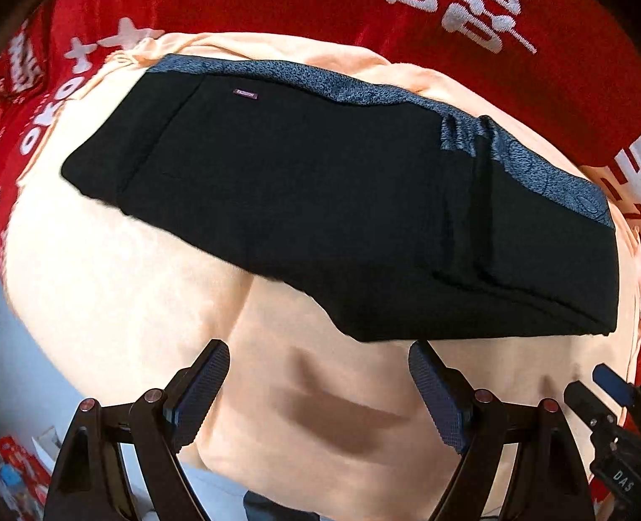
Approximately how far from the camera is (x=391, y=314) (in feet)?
0.575

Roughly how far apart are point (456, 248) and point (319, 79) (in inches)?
7.62

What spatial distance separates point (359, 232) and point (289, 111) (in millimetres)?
127

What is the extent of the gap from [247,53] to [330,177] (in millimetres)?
224

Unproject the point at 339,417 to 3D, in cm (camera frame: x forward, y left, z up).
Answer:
(16.7, -1.5, -11.7)

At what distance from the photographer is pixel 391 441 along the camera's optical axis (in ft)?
0.536

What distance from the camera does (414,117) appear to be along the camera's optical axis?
197 mm

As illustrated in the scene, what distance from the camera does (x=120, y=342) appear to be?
0.175m

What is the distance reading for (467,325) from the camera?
0.172 metres

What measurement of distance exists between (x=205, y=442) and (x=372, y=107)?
0.332 meters

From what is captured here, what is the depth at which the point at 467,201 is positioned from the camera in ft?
0.599

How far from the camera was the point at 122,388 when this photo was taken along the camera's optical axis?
0.170 metres

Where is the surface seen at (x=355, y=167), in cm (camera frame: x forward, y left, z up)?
(20.0, -2.9, 7.6)

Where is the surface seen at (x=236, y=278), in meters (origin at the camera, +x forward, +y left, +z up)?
(0.184, 0.062, -0.013)

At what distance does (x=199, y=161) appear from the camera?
0.632ft

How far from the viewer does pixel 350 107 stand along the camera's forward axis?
0.672ft

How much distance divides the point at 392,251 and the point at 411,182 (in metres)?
0.063

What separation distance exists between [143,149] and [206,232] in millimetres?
120
